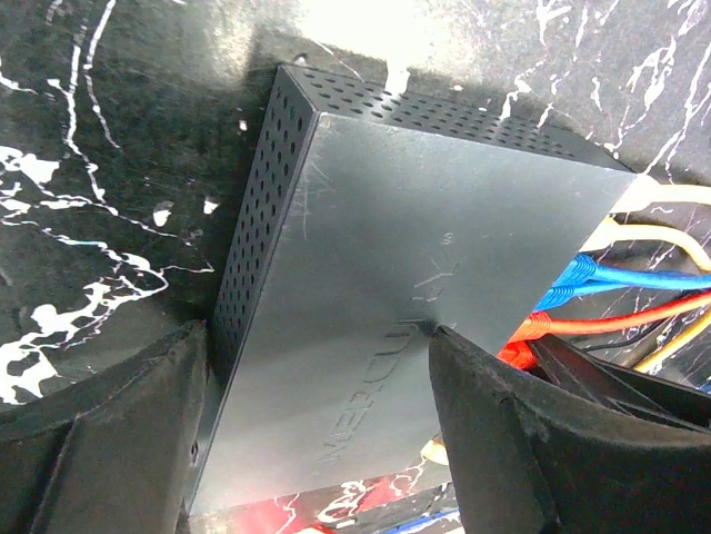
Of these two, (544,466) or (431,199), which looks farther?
(431,199)

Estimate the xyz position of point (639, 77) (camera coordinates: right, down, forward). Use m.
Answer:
(0.084, -0.056, 0.147)

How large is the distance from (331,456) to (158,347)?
92 mm

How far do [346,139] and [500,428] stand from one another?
6.1 cm

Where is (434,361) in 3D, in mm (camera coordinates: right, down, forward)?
(23, 28, 142)

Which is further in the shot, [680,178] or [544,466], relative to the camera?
[680,178]

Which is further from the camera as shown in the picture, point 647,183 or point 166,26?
point 647,183

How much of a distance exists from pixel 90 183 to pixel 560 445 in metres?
0.10

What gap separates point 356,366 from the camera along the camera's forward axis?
14.4cm

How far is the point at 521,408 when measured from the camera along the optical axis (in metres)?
0.08

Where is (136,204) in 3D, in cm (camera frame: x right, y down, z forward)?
(-5.2, -1.5, 11.1)

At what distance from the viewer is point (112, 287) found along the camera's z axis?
0.12 metres

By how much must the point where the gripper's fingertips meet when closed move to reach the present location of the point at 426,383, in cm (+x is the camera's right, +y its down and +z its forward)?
(3.6, 2.1, 1.9)

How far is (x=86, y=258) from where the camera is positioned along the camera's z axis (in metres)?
0.12

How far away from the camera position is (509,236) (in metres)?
0.13

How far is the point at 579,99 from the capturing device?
0.473 ft

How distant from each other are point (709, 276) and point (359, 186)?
215mm

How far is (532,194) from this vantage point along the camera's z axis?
12.0cm

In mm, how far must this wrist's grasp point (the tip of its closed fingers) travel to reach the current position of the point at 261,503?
154

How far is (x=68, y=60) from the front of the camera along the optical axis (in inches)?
3.38

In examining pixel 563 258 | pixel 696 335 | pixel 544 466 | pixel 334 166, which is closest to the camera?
pixel 544 466

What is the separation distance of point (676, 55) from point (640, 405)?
0.421 ft

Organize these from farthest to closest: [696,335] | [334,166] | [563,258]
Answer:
[696,335] > [563,258] > [334,166]

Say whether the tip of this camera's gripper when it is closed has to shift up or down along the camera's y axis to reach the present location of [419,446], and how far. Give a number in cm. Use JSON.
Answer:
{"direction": "down", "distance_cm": 5.7}

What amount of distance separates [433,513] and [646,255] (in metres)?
0.27

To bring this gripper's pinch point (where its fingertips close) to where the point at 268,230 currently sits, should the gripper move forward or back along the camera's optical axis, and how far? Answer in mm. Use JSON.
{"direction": "back", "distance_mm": 45}

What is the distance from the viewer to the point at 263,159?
0.351 feet
